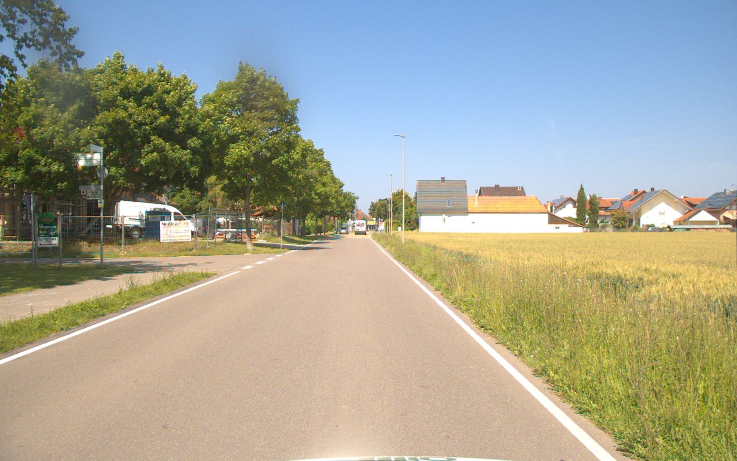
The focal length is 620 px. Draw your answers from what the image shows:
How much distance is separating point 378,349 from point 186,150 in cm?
2775

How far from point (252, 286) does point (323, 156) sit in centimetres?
6095

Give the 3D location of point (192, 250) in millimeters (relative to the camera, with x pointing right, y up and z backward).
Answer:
(-9344, -1164, -31712)

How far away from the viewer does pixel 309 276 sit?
19.0 metres

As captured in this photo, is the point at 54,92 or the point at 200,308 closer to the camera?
the point at 200,308

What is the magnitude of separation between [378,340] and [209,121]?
88.9 feet

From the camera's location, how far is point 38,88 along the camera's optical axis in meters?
31.4

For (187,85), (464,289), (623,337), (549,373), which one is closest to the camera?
(623,337)

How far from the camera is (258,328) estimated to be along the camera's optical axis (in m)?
9.30

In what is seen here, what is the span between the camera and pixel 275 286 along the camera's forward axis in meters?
15.5

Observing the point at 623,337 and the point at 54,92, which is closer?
the point at 623,337

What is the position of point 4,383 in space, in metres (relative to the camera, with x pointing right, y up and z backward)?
(-3.55, -1.43, -5.95)

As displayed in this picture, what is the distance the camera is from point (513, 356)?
741 centimetres

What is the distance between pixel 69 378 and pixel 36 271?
1710 centimetres

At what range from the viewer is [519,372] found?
6.64m

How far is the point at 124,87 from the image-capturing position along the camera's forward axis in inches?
1236

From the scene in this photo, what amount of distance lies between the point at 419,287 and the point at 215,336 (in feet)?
25.9

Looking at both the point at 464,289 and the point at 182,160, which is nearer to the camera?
the point at 464,289

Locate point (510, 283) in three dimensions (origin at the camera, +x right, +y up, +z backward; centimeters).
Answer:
(200, -80, -911)

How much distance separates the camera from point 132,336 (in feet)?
28.1

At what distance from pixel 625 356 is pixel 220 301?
838cm

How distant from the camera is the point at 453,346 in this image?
810 cm

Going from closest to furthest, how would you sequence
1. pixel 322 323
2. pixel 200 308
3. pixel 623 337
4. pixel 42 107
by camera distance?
1. pixel 623 337
2. pixel 322 323
3. pixel 200 308
4. pixel 42 107
